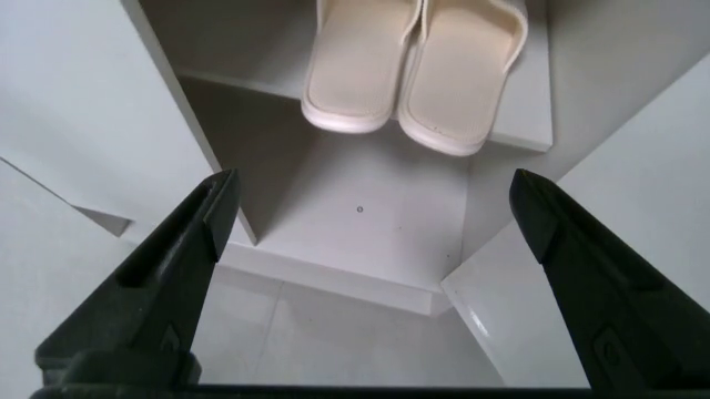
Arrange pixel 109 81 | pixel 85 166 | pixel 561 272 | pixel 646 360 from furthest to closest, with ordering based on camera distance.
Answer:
pixel 85 166 > pixel 109 81 > pixel 561 272 > pixel 646 360

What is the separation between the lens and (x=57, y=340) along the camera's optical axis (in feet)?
0.209

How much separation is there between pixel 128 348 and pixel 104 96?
20.9 centimetres

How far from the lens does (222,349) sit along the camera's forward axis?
0.487 m

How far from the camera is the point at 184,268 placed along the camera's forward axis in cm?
8.6

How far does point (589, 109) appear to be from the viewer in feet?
0.756

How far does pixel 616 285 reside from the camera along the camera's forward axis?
0.077 metres

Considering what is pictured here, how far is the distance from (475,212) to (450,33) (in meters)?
0.202

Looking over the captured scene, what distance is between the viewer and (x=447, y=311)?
51.0 centimetres

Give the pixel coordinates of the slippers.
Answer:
[416,67]

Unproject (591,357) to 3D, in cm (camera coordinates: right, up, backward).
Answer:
(5.6, -3.7, -8.5)

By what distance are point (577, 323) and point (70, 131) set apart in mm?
332

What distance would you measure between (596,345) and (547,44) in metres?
0.291

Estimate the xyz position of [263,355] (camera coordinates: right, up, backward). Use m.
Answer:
(-0.117, -0.206, -0.478)

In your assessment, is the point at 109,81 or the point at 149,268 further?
the point at 109,81

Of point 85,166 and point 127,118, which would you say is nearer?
point 127,118

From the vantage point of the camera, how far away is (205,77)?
291mm

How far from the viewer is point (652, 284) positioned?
0.250 feet
